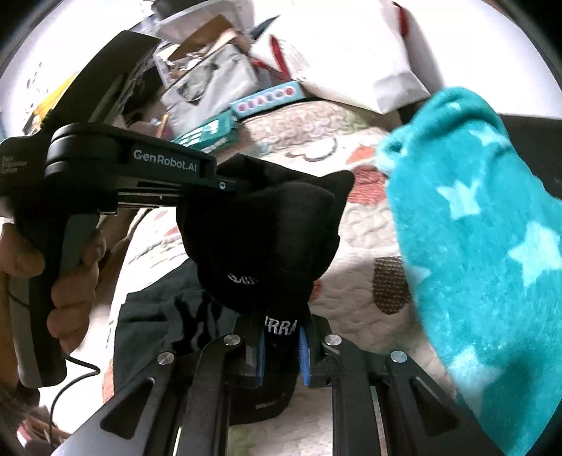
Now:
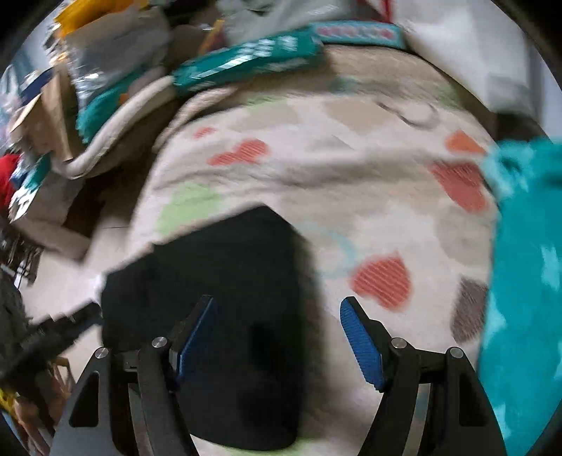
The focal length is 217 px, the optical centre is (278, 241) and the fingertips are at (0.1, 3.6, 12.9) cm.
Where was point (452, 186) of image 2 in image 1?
[353, 192]
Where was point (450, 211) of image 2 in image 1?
[352, 212]
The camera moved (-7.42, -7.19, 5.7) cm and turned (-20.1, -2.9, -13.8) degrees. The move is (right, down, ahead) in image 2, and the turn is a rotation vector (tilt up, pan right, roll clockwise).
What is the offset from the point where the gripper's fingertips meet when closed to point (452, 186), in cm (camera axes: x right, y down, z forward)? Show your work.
Match in image 1: (353, 192)
Lens distortion: too large to triangulate
Depth by eye: about 20.5 cm
Right of the camera: about 22.4 cm
Down from the camera: about -7.1 cm
Offset = (right, down, depth) - fingertips = (22.4, -7.1, 20.5) - (0.1, 3.6, 12.9) = (22.3, -10.7, 7.6) cm
Between the fingers? no
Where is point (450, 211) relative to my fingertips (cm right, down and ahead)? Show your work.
Match in image 1: (352, 212)
Lens distortion: too large to triangulate
Depth by eye: about 20.1 cm
Right of the camera: about 21.1 cm
Down from the camera: about -3.7 cm
Offset = (right, down, depth) - fingertips = (21.1, -3.7, 20.1) - (0.1, 3.6, 12.9) = (21.0, -7.3, 7.2) cm
Between the fingers? no
